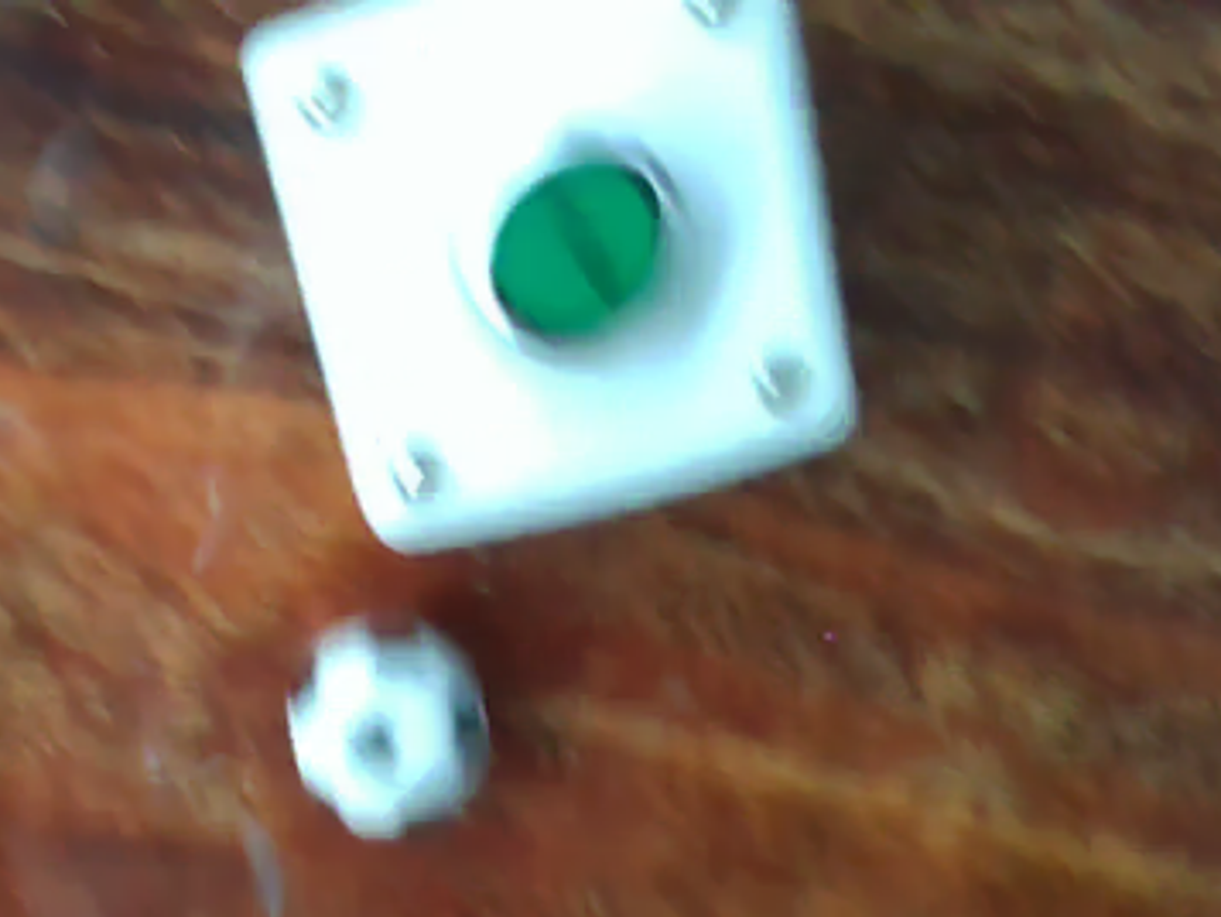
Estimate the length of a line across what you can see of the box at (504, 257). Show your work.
True size ~ 6.6 cm
Endpoints: (305, 291), (821, 205)
Size in the image = sqrt((821 - 305)**2 + (291 - 205)**2) = 523 px
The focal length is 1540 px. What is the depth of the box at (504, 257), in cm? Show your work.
Depth = focal length * true size / size in the image = 1540 * 6.6 / 523 = 19.4 cm
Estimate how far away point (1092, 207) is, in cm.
27.0
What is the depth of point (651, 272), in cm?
19.2
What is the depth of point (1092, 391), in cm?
27.7
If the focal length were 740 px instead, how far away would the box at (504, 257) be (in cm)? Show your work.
Depth = focal length * true size / size in the image = 740 * 6.6 / 523 = 9.3 cm
